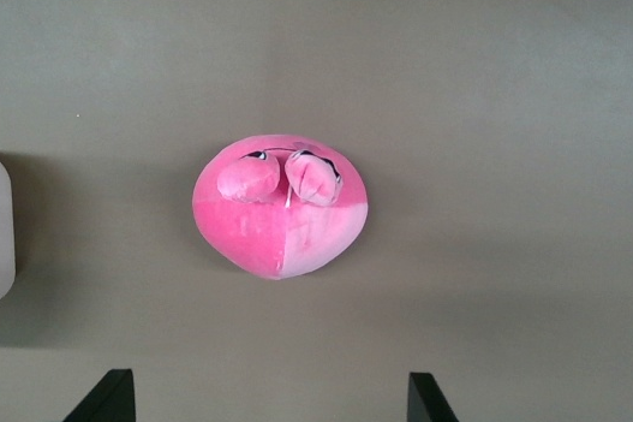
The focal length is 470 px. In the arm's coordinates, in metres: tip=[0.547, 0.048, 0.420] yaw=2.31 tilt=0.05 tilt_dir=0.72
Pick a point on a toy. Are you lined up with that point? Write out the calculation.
Toy: at (278, 201)
Going straight down, the gripper lands at: (292, 226)
Offset right in the picture ≈ -0.013 m
Offset up in the picture ≈ 0.026 m
Picture right, in the arm's axes = (cos(yaw), sin(yaw)) = (cos(2.31), sin(2.31)) = (-0.674, 0.739)
Picture up, in the arm's axes = (-sin(yaw), cos(yaw)) = (-0.739, -0.674)
Move = offset right * picture right + offset up * picture up = -0.013 * (-0.674, 0.739) + 0.026 * (-0.739, -0.674) = (-0.010, -0.027) m
Goal = tip + move = (0.547, 0.048) + (-0.010, -0.027) = (0.537, 0.021) m
Distance to move = sqrt((-0.010)^2 + (-0.027)^2) = 0.029 m
Lined up (within 0.02 m)? 0.029 >= 0.02, so no
